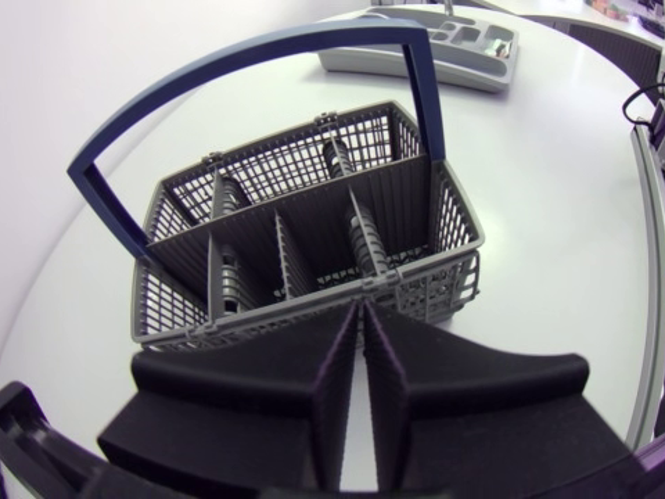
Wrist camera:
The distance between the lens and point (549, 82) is 39.0 cm.
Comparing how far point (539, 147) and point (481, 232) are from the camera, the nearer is point (481, 232).
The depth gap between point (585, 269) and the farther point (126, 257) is 15.2 cm.
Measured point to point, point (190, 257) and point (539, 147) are 40.3 cm apart.
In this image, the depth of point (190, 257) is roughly 21.8 cm.
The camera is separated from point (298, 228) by 21.7 cm.
